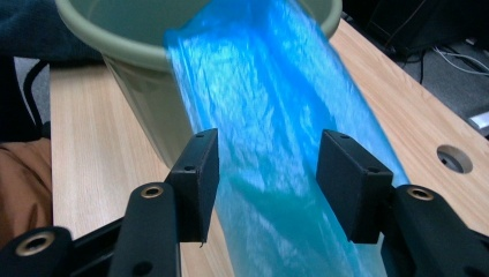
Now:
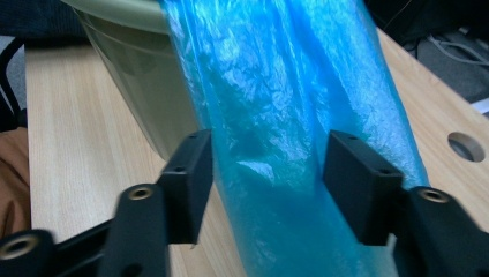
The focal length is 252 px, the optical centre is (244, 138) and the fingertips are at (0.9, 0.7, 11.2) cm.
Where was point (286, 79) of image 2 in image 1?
[268, 100]
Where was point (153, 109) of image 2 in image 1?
[160, 125]
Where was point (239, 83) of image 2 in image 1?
[227, 104]
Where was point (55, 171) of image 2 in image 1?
[74, 177]
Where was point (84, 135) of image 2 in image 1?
[100, 146]
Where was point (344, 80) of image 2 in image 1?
[324, 99]
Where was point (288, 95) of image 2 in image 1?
[271, 112]
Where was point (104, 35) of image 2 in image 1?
[121, 68]
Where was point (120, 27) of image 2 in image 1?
[134, 63]
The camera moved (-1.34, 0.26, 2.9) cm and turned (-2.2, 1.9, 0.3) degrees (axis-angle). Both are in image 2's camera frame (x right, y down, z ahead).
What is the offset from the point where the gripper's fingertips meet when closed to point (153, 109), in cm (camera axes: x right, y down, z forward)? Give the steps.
Match in image 1: (160, 125)
Lens distortion: small
Corrected for the turn = (160, 125) rotated by (2.2, -1.9, -0.3) degrees = (150, 116)
Shift in y = 116 − 109 = 7 px, too small to triangulate
Depth by eye ≈ 18.4 cm
Right of the camera = (x − centre x) × depth / focal length = (153 − 244) × 18.4 / 252 = -6.6 cm
Down from the camera = (y − centre y) × depth / focal length = (109 − 138) × 18.4 / 252 = -2.1 cm
From the fingertips = (right, down, depth) − fingertips = (-6.6, -2.1, 18.4) − (0.9, 0.7, 11.2) = (-7.5, -2.8, 7.2) cm
If I closed now, would that point be between the fingertips? no
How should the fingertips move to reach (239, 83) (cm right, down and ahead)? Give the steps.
Match in image 1: (227, 104)
Lens distortion: small
Corrected for the turn = (227, 104) rotated by (2.2, -1.9, -0.3) degrees = (218, 94)
Shift in x = 218 − 239 = -21 px
Pixels from centre = 218 − 244 = -26 px
Depth = (focal length × move right − pixels from centre × move ahead) / shift = (252 × (-1.34) − (-26) × 2.9) / (-21) = (-337.68 − (-75.4)) / (-21) = -262.28 / (-21) = 12.5 cm
Right of the camera = (x − centre x) × depth / focal length = (239 − 244) × 12.5 / 252 = -0.2 cm
Down from the camera = (y − centre y) × depth / focal length = (83 − 138) × 12.5 / 252 = -2.7 cm
From the fingertips = (right, down, depth) − fingertips = (-0.2, -2.7, 12.5) − (0.9, 0.7, 11.2) = (-1.1, -3.4, 1.3) cm
If I closed now, would that point be between the fingertips? no
